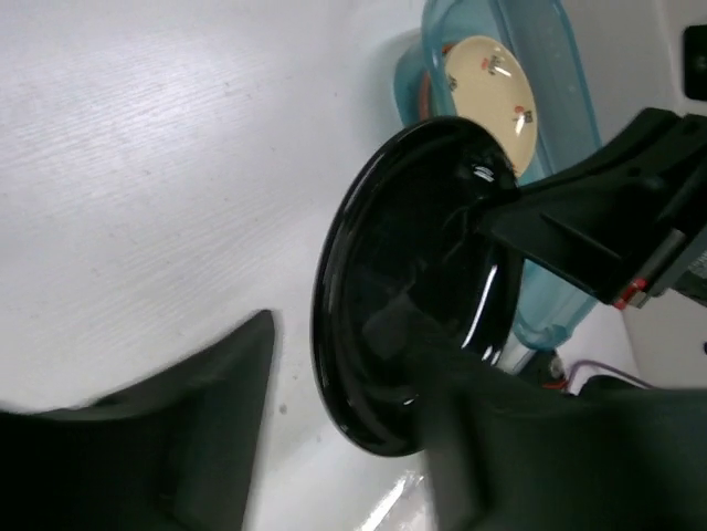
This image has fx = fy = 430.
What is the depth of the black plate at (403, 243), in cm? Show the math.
True size ≈ 15.4 cm
Opposite edges: (380, 455), (455, 118)
Size in the image = √((455 − 380)² + (455 − 118)²) = 345 px
Depth = focal length × true size ÷ size in the image = 430 × 15.4 ÷ 345 = 19.2 cm
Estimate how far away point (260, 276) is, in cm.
34.2
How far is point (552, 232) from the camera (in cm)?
23.0
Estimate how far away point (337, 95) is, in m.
0.389
